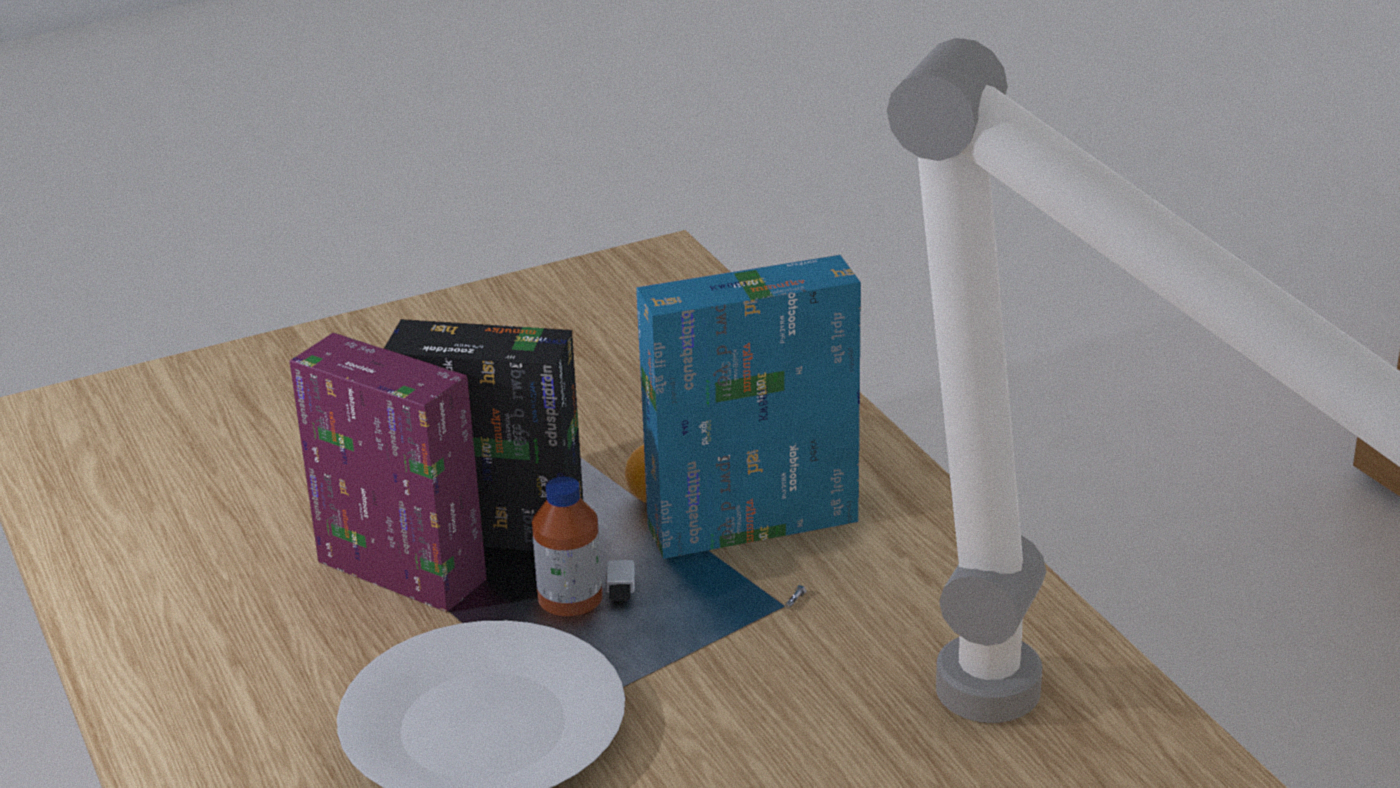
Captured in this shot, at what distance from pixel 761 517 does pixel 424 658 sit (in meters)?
0.359

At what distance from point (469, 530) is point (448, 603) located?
0.231 ft

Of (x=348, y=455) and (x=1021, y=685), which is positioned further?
(x=348, y=455)

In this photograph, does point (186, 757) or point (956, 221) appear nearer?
point (956, 221)

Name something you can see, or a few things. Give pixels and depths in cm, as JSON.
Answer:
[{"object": "plug", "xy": [620, 579], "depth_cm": 207.2}, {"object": "plate", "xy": [481, 708], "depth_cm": 193.1}]

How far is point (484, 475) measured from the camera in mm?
2102

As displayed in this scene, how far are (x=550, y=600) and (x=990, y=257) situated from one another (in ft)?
1.869

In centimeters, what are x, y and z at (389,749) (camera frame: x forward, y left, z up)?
(188.1, 26.2, -30.0)

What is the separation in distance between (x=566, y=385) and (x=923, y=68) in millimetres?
564

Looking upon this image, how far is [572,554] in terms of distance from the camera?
6.604ft

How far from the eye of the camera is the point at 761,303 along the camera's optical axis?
2.008 metres

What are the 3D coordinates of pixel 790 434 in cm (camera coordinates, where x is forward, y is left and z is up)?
(208.9, -8.5, -3.8)

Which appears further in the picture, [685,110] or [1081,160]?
[685,110]

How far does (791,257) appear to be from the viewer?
4035 mm

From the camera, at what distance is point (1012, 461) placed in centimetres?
181.1

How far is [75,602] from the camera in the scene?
2.090 m

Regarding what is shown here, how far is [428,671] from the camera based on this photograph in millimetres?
1969

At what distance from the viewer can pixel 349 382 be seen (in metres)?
1.982
